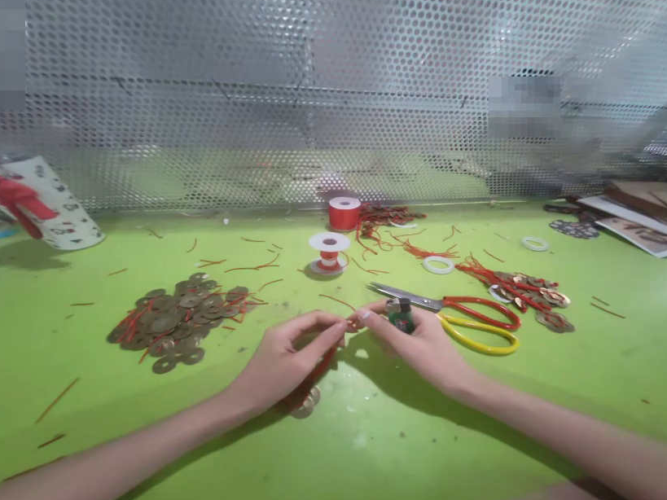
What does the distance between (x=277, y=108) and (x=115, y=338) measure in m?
0.72

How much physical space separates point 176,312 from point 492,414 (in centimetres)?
36.0

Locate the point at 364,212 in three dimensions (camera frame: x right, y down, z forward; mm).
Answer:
(75, -116, 595)

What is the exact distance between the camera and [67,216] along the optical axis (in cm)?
41.5

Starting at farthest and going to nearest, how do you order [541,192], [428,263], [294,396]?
[541,192]
[428,263]
[294,396]

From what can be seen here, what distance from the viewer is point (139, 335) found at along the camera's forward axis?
30.1 cm

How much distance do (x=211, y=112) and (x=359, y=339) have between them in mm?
788

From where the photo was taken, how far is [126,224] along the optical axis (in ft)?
1.72

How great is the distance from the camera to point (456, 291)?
37.3 centimetres

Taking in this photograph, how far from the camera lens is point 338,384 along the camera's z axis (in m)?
0.25

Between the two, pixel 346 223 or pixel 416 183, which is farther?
pixel 416 183

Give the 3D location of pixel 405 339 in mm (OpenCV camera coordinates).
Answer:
(64, 105, 217)

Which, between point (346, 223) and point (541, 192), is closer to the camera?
point (346, 223)

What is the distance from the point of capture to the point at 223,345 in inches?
11.47

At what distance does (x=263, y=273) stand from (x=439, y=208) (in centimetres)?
47.7

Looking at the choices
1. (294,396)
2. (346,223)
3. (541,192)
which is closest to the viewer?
(294,396)

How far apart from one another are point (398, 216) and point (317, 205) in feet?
0.63

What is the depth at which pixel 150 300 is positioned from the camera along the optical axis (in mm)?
349

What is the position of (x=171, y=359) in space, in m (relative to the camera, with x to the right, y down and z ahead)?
(-0.172, 0.156, 0.277)

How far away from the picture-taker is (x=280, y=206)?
60.5 centimetres

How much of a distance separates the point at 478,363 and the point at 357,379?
0.14 meters

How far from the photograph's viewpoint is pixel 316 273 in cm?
40.6
